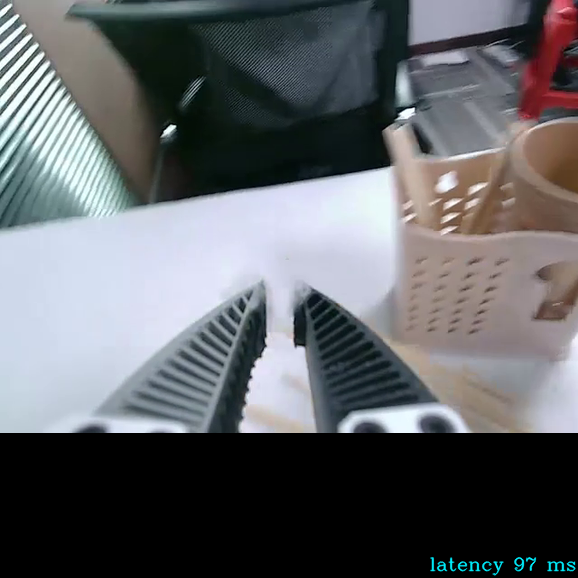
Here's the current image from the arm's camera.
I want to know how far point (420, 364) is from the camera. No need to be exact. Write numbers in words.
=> thirteen inches
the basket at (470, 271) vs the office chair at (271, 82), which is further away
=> the office chair
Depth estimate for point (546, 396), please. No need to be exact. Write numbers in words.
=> twelve inches
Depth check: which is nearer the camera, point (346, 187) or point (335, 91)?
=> point (346, 187)
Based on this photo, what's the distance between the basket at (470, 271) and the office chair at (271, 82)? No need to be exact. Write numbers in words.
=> twenty-two inches
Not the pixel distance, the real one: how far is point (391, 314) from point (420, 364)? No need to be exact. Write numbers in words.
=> two inches
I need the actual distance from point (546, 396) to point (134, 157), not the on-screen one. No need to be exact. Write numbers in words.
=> forty-six inches
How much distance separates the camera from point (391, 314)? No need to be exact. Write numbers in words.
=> fifteen inches
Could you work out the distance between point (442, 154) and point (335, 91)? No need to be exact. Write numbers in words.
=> thirty-eight inches
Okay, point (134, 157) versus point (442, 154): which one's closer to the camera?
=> point (134, 157)
